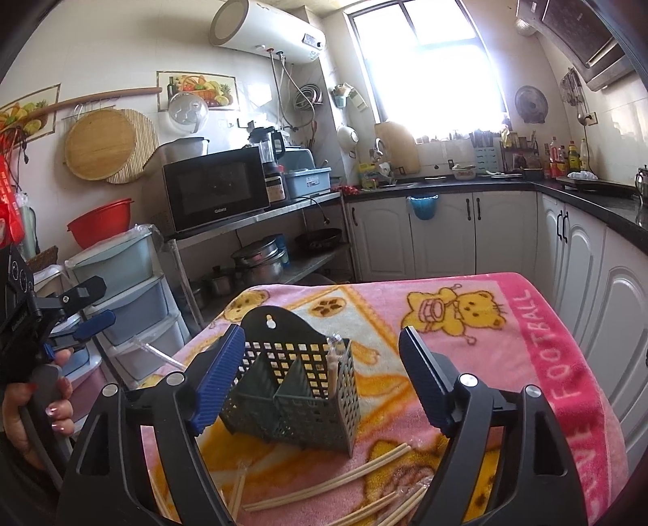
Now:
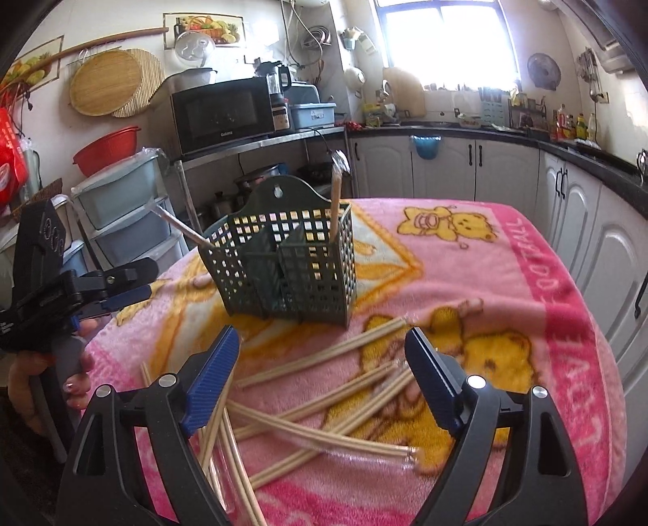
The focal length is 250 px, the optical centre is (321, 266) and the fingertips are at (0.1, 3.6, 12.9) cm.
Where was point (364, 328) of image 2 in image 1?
[368, 456]
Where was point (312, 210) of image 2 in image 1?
[309, 344]
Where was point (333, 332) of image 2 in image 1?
[337, 460]
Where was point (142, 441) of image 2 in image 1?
out of view
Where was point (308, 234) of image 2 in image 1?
[307, 369]
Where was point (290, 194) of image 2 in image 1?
[284, 326]
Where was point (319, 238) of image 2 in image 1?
[319, 376]
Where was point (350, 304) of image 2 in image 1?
[354, 429]
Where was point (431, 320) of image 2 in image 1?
[436, 442]
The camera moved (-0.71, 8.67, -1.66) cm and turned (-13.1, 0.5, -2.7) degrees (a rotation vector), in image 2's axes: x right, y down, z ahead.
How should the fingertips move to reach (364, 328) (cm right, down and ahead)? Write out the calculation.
In image 1: (368, 456)
Lens distortion: too large to triangulate
Depth by eye ≈ 26.8 cm
Right of the camera ≈ 4.8 cm
Down from the camera ≈ 6.9 cm
From the fingertips = (right, down, depth) − fingertips = (4.8, 6.9, 26.8) − (0.1, 3.6, 12.9) = (4.7, 3.3, 13.9) cm
Between the fingers? no
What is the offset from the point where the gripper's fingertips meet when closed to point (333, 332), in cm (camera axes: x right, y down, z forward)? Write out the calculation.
In image 1: (337, 460)
Lens distortion: too large to triangulate
Depth by eye ≈ 27.3 cm
Right of the camera ≈ 1.4 cm
Down from the camera ≈ 7.4 cm
From the fingertips = (right, down, depth) − fingertips = (1.4, 7.4, 27.3) − (0.1, 3.6, 12.9) = (1.3, 3.8, 14.4) cm
Between the fingers? no
